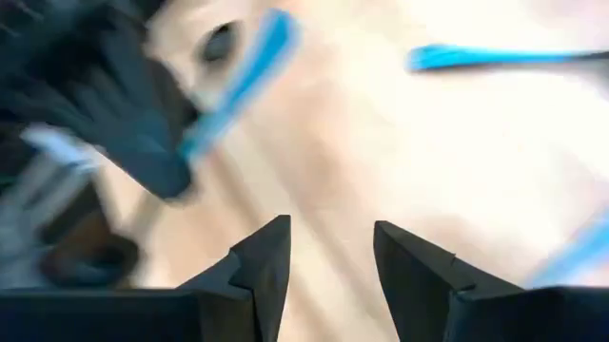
(1) you're the gripper. is the blue handle located at (436, 56) less than 500mm from your fingertips? Reply YES or NO.
Solution: YES
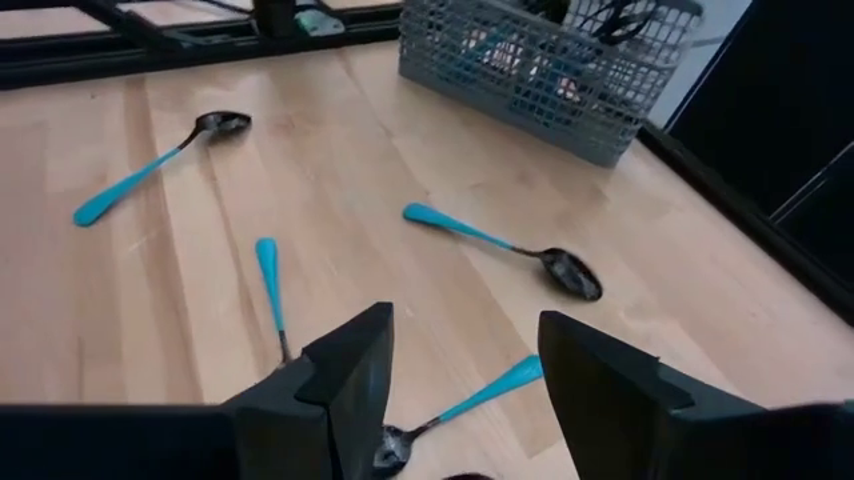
(2) you're the gripper. is the bright light-blue handle located at (94, 208) less than 300mm from your fingertips? Reply YES or NO.
Solution: NO
